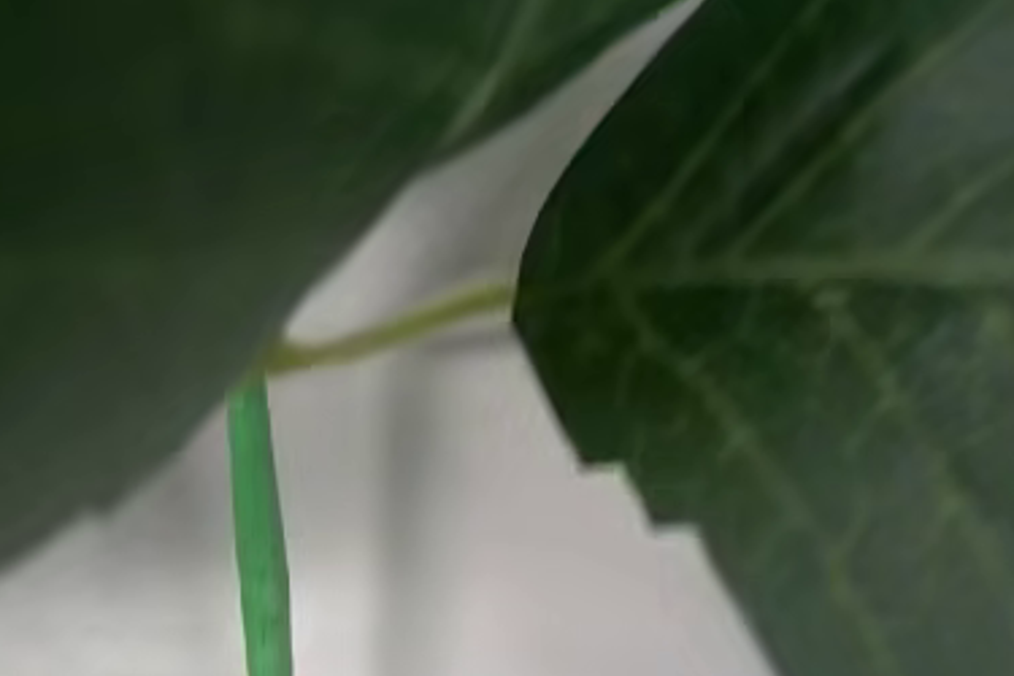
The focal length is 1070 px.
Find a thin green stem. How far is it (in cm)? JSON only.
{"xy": [482, 298], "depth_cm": 9.6}
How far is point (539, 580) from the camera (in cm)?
10.5
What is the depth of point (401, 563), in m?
0.108
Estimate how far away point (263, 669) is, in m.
0.114
